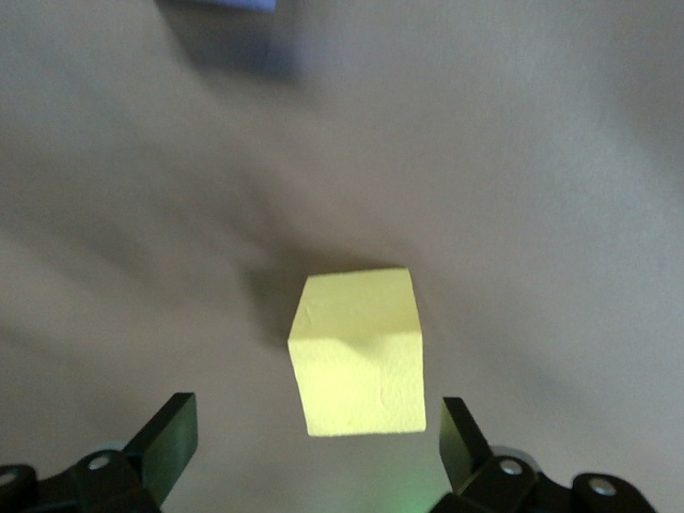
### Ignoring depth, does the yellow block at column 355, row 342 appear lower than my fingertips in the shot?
no

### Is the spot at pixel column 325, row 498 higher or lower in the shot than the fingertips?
lower

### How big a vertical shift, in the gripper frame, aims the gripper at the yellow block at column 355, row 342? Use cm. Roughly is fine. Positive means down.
-3

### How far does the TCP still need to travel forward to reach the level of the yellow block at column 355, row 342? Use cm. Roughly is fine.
1

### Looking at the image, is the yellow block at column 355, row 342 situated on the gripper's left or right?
right

